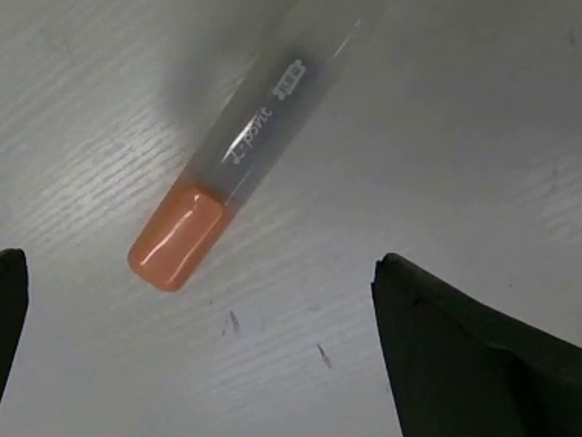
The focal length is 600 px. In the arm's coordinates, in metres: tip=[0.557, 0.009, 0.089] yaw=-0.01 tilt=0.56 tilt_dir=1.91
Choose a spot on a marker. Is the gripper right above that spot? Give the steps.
Marker: at (247, 141)
Spot straight below the gripper: (242, 189)
Error right in the image ≈ 0.002 m
Error up in the image ≈ 0.017 m
Image right, in the arm's axes = (cos(yaw), sin(yaw)) = (cos(-0.01), sin(-0.01)) = (1.000, -0.010)
Image up, in the arm's axes = (-sin(yaw), cos(yaw)) = (0.010, 1.000)
Move = error right × image right + error up × image up = 0.002 × (1.000, -0.010) + 0.017 × (0.010, 1.000) = (0.002, 0.017) m
New position = tip + move = (0.557, 0.009) + (0.002, 0.017) = (0.559, 0.026) m
Length of the move = √(0.002² + 0.017²) = 0.017 m
Lined up (within 0.02 m)? 0.017 < 0.02, so yes
